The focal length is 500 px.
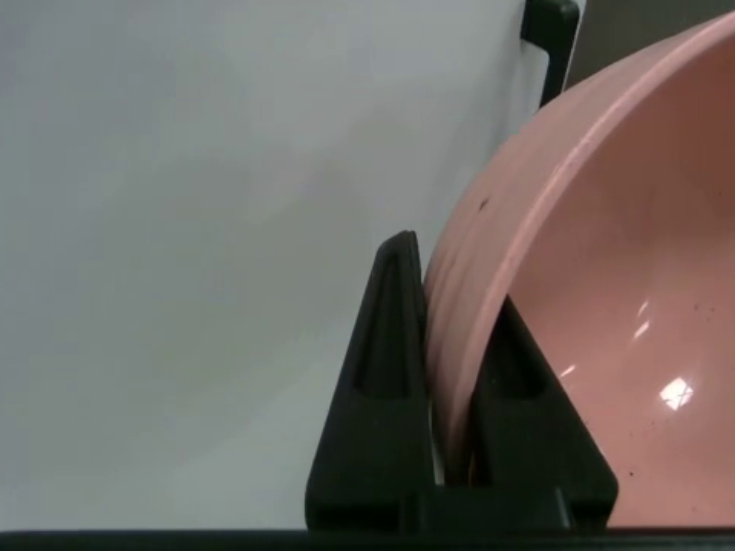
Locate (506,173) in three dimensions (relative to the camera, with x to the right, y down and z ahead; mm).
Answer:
(25, -18, 88)

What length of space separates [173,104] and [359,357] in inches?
5.17

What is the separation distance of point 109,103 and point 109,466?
7.48 inches

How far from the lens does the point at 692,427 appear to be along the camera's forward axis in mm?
147

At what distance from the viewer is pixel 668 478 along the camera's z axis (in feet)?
0.468

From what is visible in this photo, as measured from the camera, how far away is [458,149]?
10.54 inches

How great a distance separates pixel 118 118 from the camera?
0.546 feet

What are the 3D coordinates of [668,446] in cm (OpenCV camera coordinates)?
(9.3, 5.3, 14.7)

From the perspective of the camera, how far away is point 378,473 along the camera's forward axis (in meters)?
0.067

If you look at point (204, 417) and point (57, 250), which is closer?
point (57, 250)

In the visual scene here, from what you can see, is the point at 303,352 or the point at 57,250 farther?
the point at 303,352

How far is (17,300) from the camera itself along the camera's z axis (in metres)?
0.184

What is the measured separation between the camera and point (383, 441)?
0.071 metres

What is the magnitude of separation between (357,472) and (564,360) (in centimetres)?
10.6

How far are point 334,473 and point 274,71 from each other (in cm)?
15.9

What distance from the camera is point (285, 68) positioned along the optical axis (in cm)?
18.7

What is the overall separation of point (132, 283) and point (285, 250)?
6.8cm

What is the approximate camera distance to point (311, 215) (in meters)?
0.238

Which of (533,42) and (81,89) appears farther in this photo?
(533,42)

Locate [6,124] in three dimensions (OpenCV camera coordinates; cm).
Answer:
(-10.5, -4.4, 15.1)

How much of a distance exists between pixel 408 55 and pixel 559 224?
11.5cm

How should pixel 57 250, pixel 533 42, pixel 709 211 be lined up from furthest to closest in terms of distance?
pixel 533 42 > pixel 57 250 > pixel 709 211

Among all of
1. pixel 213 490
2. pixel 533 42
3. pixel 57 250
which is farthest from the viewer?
pixel 213 490
